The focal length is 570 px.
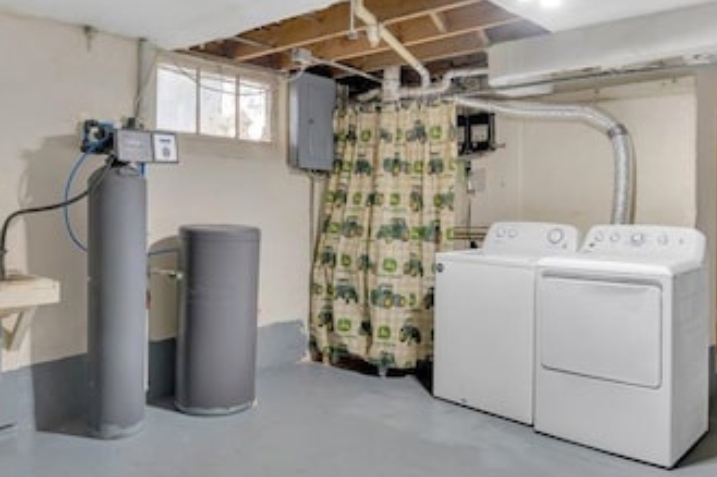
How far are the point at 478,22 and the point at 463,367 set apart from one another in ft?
6.59

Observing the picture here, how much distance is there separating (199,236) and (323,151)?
1381 millimetres

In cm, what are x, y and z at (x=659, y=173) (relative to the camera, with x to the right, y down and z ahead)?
(187, -41, 351)

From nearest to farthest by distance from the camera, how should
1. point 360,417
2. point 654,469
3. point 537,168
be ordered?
point 654,469 → point 360,417 → point 537,168

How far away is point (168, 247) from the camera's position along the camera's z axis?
3630 millimetres

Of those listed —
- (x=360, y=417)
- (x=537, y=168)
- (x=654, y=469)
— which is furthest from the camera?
(x=537, y=168)

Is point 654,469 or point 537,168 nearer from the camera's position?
point 654,469

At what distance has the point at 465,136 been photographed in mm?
4250

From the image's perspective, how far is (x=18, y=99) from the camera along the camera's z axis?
9.74ft

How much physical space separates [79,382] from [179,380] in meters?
0.54

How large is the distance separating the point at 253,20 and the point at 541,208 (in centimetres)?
226

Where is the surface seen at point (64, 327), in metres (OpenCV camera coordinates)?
(-1.62, 0.49, 3.21)

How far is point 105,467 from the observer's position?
2677 mm

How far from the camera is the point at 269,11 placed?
2.84 meters

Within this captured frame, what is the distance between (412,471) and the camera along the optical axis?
263cm

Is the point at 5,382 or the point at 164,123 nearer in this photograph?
the point at 5,382

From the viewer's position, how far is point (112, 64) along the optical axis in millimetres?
3317

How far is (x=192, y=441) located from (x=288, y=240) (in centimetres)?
173

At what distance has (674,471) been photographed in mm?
2623

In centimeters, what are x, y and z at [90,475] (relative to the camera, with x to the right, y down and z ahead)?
(-118, 104, 259)

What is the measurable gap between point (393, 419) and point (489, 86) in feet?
7.09

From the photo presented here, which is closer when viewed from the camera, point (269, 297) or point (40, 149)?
point (40, 149)

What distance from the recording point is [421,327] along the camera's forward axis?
403cm
